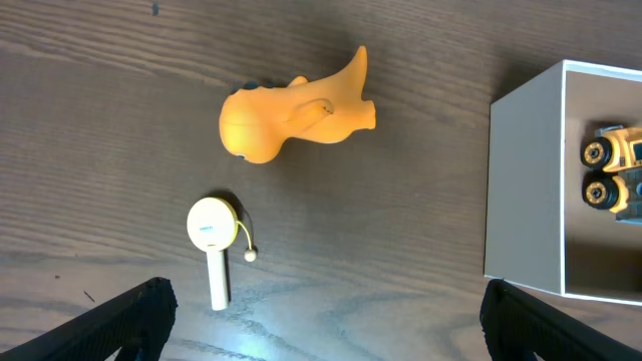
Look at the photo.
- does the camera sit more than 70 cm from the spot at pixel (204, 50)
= no
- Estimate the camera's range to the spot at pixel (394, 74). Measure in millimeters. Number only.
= 355
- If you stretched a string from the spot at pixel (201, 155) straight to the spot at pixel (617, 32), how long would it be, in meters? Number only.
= 0.502
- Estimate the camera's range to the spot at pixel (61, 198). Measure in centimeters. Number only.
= 30.8
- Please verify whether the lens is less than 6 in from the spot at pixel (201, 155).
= no
